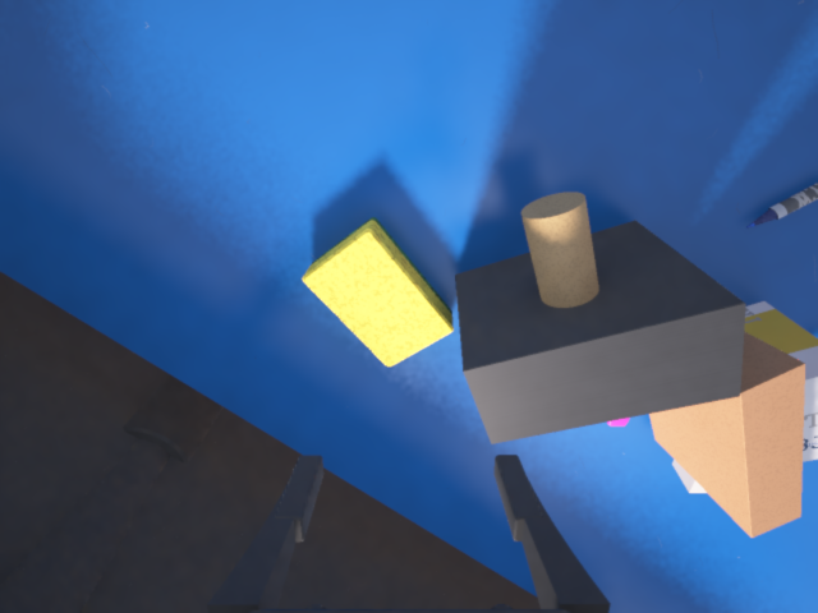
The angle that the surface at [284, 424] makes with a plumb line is 90°.
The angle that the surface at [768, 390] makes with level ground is 13°.
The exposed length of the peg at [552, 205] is 56 mm.
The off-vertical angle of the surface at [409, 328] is 90°.
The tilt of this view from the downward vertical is 31°.
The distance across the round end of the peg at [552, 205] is 33 mm.
